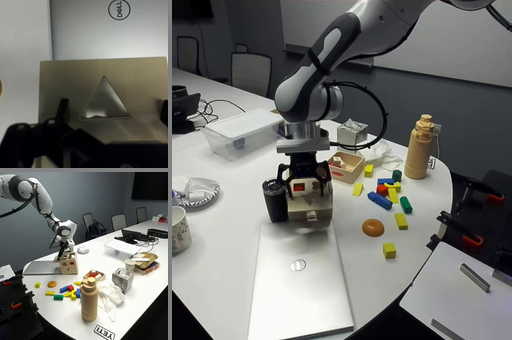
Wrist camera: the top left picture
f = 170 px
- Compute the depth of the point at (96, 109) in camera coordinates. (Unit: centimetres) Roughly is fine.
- 16 centimetres
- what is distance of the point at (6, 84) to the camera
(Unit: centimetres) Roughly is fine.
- 28 centimetres
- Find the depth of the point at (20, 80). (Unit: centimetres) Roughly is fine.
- 28 centimetres
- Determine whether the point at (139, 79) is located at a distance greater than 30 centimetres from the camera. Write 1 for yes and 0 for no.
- 0
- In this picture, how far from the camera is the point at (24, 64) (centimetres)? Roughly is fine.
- 29 centimetres
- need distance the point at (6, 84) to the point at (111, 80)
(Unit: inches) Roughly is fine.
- 8 inches
